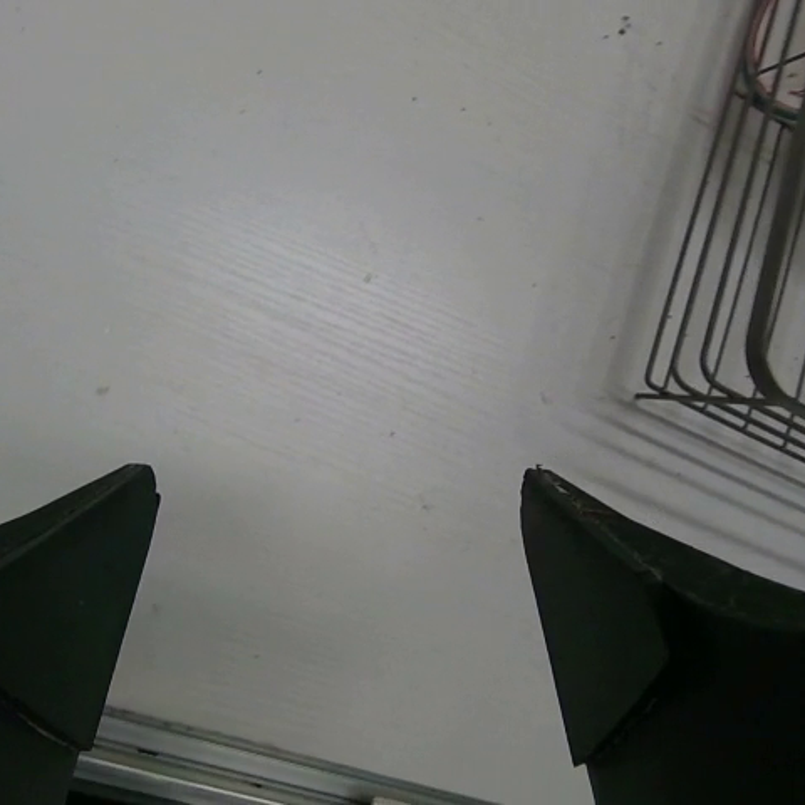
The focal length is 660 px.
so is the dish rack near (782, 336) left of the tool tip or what No
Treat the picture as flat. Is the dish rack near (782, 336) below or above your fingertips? Above
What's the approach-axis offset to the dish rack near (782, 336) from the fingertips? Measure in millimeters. Roughly 216 millimeters
